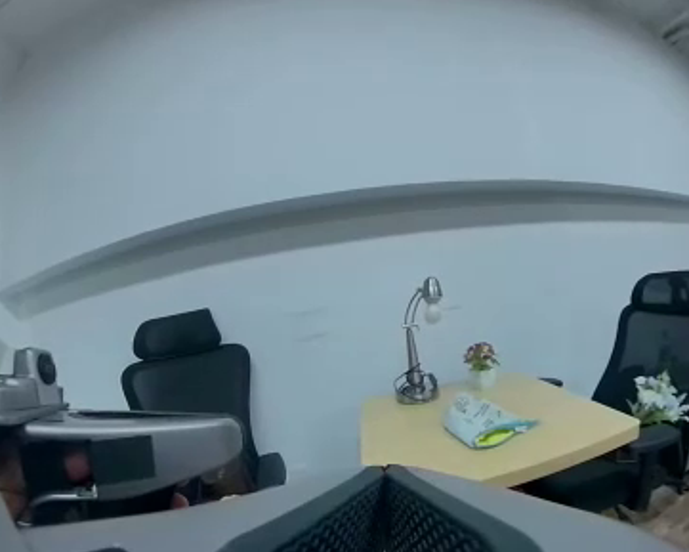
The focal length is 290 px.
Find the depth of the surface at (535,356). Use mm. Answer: 1148 mm
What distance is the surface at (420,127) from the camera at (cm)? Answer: 110.7 cm
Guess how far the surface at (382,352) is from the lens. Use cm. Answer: 116.0 cm
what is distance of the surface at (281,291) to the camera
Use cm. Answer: 118.9 cm
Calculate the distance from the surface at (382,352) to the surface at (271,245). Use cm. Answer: 64.2 cm
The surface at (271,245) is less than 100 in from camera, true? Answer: Yep
